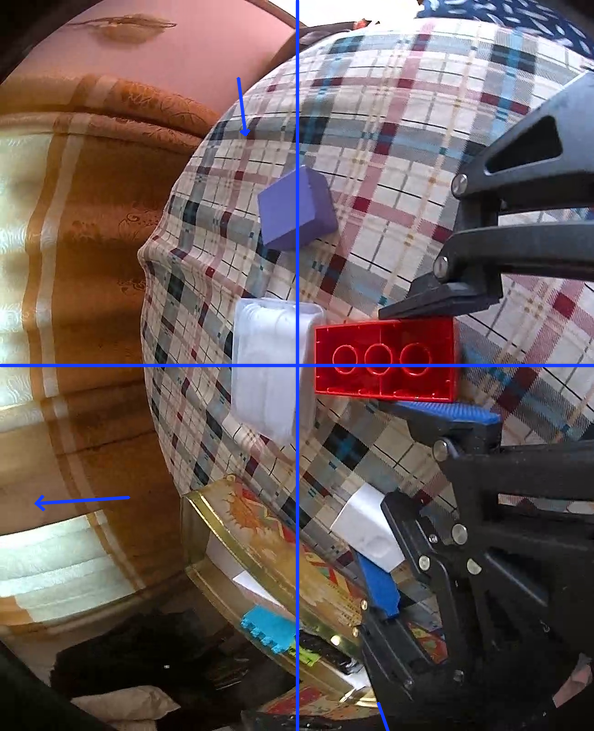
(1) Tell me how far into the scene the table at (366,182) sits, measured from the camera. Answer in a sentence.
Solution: That's 5 inches.
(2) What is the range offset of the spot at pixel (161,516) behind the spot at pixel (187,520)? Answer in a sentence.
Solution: That's about 23 inches.
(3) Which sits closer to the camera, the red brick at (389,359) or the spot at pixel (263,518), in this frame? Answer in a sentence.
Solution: The red brick at (389,359) is nearer the lens.
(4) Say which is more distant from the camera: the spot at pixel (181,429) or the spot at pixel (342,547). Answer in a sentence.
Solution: The spot at pixel (181,429) is further.
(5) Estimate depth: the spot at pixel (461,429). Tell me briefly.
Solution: Close to 3 inches.
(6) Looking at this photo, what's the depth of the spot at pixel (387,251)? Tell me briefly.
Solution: 5 inches.
